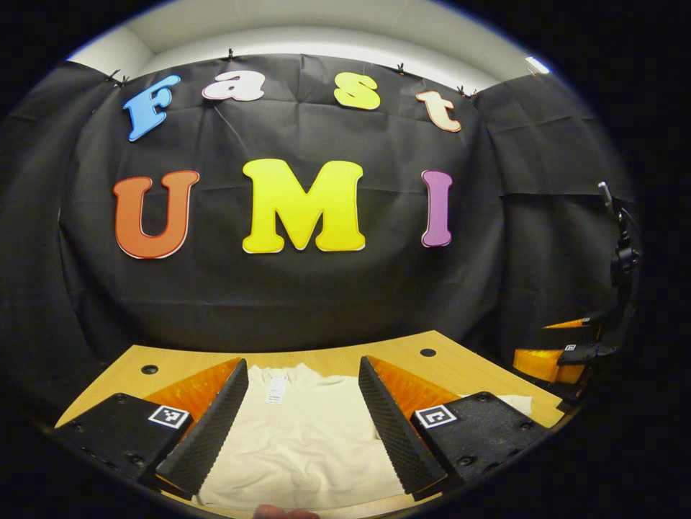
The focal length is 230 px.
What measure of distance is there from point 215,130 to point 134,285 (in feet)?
1.989

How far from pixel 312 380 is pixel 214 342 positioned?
342 millimetres

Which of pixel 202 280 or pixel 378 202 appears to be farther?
pixel 378 202

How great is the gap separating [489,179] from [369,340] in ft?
2.917

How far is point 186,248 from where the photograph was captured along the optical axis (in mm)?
531

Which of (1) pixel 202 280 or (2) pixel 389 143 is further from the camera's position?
(2) pixel 389 143

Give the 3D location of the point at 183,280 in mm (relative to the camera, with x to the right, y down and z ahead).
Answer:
(-458, 68, 535)

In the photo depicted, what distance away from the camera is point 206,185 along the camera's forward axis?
0.534 m

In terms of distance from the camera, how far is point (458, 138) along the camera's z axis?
749mm

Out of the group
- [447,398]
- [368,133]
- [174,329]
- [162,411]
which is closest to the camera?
[162,411]

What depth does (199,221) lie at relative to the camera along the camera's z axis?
0.536 metres

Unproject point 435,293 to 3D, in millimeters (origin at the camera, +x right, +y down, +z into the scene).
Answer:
(328, 134, 785)

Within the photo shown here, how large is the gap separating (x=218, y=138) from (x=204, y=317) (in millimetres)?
622

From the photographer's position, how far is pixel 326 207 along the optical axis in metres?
0.625

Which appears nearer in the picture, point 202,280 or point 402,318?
point 202,280

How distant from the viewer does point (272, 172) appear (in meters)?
0.573

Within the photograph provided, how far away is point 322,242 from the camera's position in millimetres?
633

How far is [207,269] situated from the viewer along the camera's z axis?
55.5 centimetres

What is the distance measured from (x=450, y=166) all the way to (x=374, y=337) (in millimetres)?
752

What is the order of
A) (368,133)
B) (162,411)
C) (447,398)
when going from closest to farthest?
1. (162,411)
2. (447,398)
3. (368,133)

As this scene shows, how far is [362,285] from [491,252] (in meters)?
0.599

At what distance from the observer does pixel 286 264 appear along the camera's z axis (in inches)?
24.12

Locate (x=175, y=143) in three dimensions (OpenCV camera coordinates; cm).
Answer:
(-50.3, -42.1, 48.4)
